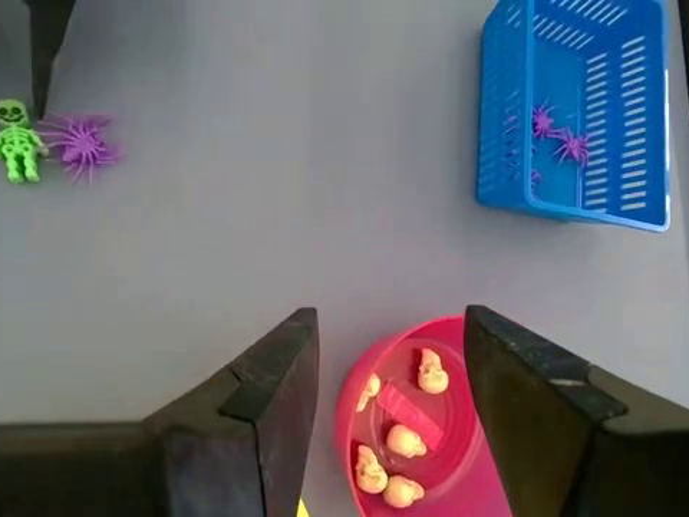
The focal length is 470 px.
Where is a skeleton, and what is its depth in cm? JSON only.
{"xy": [15, 138], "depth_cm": 19.8}
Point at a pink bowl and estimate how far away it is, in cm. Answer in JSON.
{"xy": [427, 432], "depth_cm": 26.5}
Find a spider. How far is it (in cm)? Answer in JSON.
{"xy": [82, 144], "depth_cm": 21.1}
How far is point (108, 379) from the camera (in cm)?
21.1
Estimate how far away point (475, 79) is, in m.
0.31
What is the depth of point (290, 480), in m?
0.08
